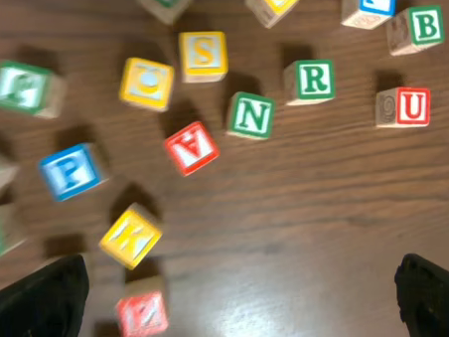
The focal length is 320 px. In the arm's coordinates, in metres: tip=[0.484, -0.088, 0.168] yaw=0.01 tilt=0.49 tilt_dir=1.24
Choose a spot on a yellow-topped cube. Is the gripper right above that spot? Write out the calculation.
Yellow-topped cube: at (149, 77)
Going straight down, the gripper lands at: (199, 200)
Gap right in the image ~ -0.038 m
Gap up in the image ~ 0.089 m
Image right, in the arm's axes = (cos(yaw), sin(yaw)) = (cos(0.01), sin(0.01)) = (1.000, 0.010)
Image up, in the arm's axes = (-sin(yaw), cos(yaw)) = (-0.010, 1.000)
Move = gap right * image right + gap up * image up = -0.038 * (1.000, 0.010) + 0.089 * (-0.010, 1.000) = (-0.039, 0.089) m
Target = tip + move = (0.484, -0.088) + (-0.039, 0.089) = (0.445, 0.001) m
Distance to move = sqrt((-0.039)**2 + 0.089**2) = 0.097 m
Lined up (within 0.02 m)? 0.097 >= 0.02, so no
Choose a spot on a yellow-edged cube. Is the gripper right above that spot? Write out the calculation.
Yellow-edged cube: at (202, 45)
Going straight down, the gripper lands at: (199, 200)
Gap right in the image ~ -0.003 m
Gap up in the image ~ 0.113 m
Image right, in the arm's axes = (cos(yaw), sin(yaw)) = (cos(0.01), sin(0.01)) = (1.000, 0.010)
Image up, in the arm's axes = (-sin(yaw), cos(yaw)) = (-0.010, 1.000)
Move = gap right * image right + gap up * image up = -0.003 * (1.000, 0.010) + 0.113 * (-0.010, 1.000) = (-0.004, 0.113) m
Target = tip + move = (0.484, -0.088) + (-0.004, 0.113) = (0.480, 0.025) m
Distance to move = sqrt((-0.004)**2 + 0.113**2) = 0.113 m
Lined up (within 0.02 m)? 0.113 >= 0.02, so no
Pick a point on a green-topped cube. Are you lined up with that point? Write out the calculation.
Green-topped cube: at (30, 89)
Going straight down, the gripper lands at: (199, 200)
Gap right in the image ~ -0.113 m
Gap up in the image ~ 0.077 m
Image right, in the arm's axes = (cos(yaw), sin(yaw)) = (cos(0.01), sin(0.01)) = (1.000, 0.010)
Image up, in the arm's axes = (-sin(yaw), cos(yaw)) = (-0.010, 1.000)
Move = gap right * image right + gap up * image up = -0.113 * (1.000, 0.010) + 0.077 * (-0.010, 1.000) = (-0.114, 0.076) m
Target = tip + move = (0.484, -0.088) + (-0.114, 0.076) = (0.370, -0.012) m
Distance to move = sqrt((-0.114)**2 + 0.076**2) = 0.137 m
Lined up (within 0.02 m)? 0.137 >= 0.02, so no
